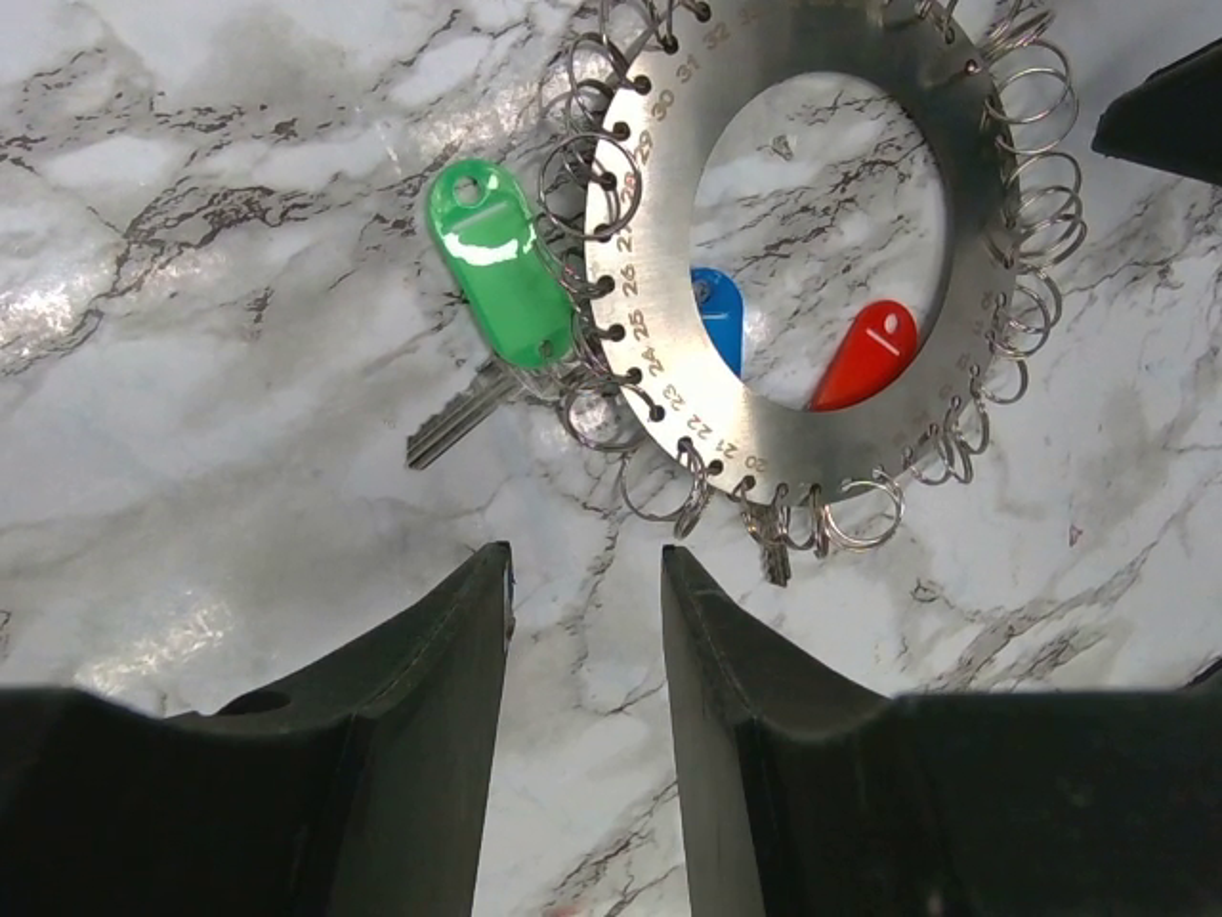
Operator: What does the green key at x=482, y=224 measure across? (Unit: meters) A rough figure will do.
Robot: Approximately 0.02 m.
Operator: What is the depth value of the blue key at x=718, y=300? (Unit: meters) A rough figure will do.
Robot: It's about 0.19 m away.
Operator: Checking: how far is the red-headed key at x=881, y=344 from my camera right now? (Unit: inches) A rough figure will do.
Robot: Somewhere near 8 in.
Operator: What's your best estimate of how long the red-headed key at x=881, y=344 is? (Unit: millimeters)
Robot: I'd say 35 mm.
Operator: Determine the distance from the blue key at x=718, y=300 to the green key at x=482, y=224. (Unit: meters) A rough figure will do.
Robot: About 0.06 m.
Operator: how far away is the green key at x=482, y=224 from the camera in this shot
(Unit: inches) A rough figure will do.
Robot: The green key at x=482, y=224 sits about 7 in away.
